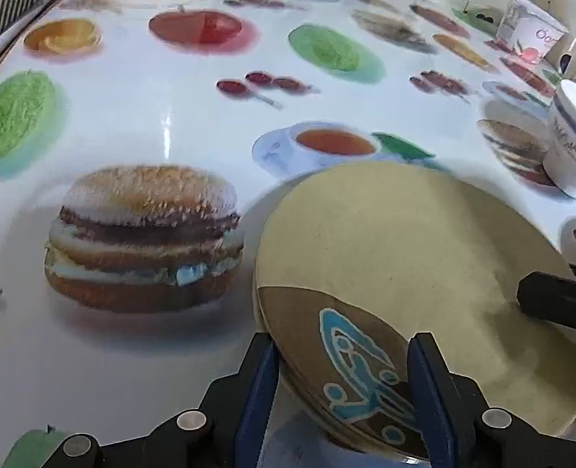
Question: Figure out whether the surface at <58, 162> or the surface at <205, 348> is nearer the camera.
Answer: the surface at <205, 348>

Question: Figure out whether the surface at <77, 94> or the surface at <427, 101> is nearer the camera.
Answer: the surface at <77, 94>

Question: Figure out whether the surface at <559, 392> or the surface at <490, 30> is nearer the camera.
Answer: the surface at <559, 392>

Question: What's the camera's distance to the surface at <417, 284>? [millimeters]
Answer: 162mm

